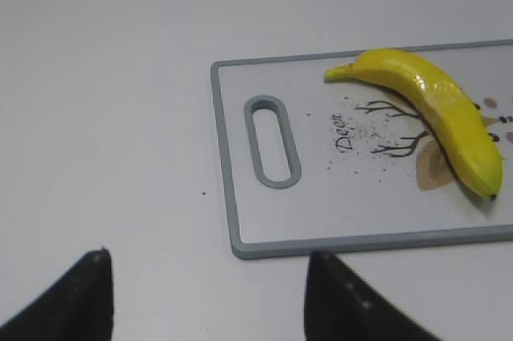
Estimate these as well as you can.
[request] Please tell me the depth of the grey handle as seen from the camera. Roughly is fine. Don't use digits.
[reply] Forty-six centimetres.
[request] Would you mind estimating how wide the grey handle is? Roughly is fine. Don't use digits.
[reply] Four centimetres.
